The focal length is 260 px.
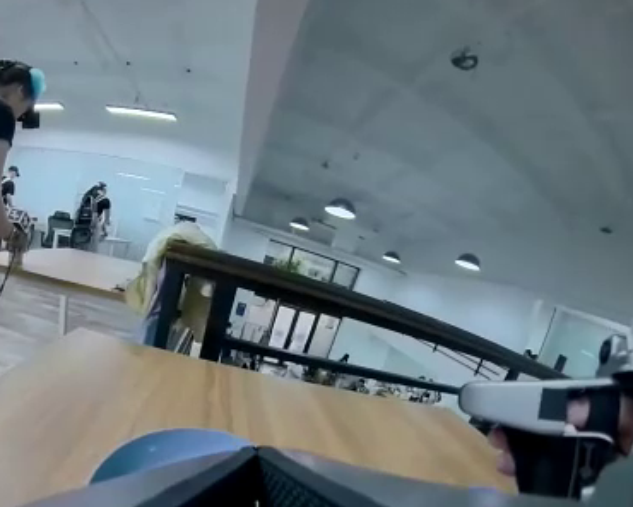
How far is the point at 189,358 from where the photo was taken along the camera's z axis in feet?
1.686

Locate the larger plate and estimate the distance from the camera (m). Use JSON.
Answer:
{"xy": [153, 456], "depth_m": 0.196}

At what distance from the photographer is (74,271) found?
0.873 metres

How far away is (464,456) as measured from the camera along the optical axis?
481 millimetres

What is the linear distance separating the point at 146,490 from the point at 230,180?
17.469ft

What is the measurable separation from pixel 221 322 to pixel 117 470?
1.712ft

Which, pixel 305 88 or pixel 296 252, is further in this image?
pixel 296 252

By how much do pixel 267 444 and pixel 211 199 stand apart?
200.31 inches

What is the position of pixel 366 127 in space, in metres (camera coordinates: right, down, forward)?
(0.795, -1.893, 3.971)

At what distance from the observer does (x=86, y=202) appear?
107.07 inches

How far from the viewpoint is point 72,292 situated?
718mm

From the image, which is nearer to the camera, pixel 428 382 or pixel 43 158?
pixel 428 382

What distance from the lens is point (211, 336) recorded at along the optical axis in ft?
2.147

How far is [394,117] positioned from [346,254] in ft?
13.077

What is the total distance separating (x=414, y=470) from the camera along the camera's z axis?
1.247 ft

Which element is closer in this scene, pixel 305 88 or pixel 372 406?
pixel 372 406

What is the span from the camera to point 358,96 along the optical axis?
342.7cm

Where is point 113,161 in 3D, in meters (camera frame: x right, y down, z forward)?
(-3.644, -1.980, 3.981)
